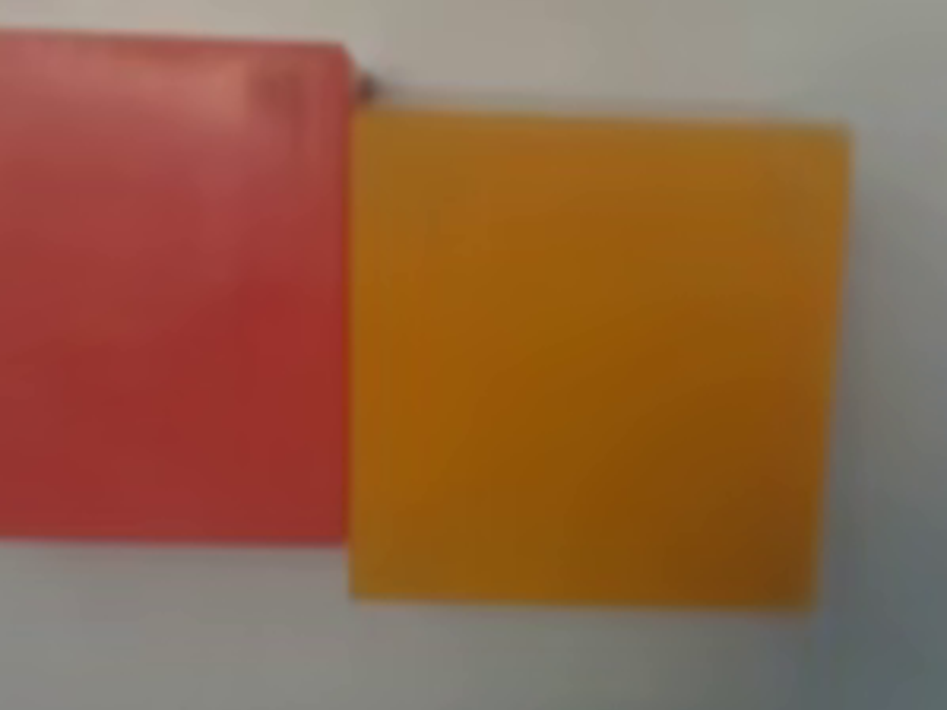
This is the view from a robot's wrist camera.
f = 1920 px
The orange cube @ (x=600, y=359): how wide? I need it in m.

I'd estimate 0.040 m.

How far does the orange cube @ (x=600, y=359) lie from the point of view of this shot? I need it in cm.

Roughly 15.7 cm.

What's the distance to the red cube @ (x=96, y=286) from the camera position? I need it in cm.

The camera is 15.5 cm from the red cube @ (x=96, y=286).

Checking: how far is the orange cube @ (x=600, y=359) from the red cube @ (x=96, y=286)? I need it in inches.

roughly 1.6 in

